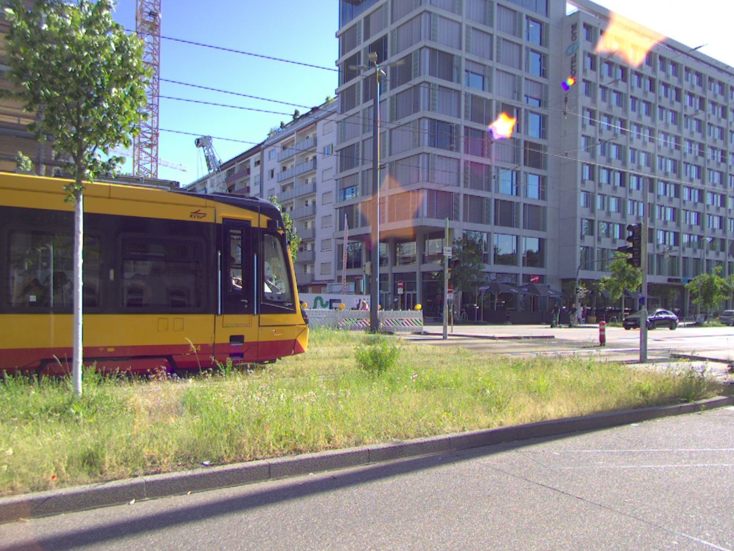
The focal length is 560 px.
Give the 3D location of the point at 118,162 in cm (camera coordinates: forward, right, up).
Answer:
(682, -315, 138)

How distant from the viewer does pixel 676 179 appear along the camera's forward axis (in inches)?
2911

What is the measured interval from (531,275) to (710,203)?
1361 inches

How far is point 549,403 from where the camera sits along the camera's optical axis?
7365mm

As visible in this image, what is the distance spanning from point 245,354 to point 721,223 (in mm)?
85724

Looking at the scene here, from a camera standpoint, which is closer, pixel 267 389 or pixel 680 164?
pixel 267 389

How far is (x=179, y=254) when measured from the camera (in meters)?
9.57

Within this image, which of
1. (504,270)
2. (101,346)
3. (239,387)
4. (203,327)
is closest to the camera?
(239,387)

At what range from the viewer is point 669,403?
820 cm

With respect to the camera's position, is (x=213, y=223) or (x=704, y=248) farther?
(x=704, y=248)

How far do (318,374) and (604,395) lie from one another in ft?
15.9

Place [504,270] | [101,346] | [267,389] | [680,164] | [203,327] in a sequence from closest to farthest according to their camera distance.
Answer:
[267,389] → [101,346] → [203,327] → [504,270] → [680,164]

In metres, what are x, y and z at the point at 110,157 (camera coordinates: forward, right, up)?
(6.73, -3.20, 1.42)

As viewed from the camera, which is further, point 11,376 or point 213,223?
point 213,223

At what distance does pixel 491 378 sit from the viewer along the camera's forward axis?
29.5 feet

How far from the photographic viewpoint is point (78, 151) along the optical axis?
636 centimetres

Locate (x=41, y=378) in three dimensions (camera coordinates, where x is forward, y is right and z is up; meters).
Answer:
(7.37, -4.57, -1.39)

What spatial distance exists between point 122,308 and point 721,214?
289 ft

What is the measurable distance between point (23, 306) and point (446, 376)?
22.1 ft

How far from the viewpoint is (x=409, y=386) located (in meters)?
8.36

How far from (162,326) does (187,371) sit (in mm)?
1208

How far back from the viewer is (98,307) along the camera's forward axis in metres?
8.74

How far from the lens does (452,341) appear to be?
19.5m
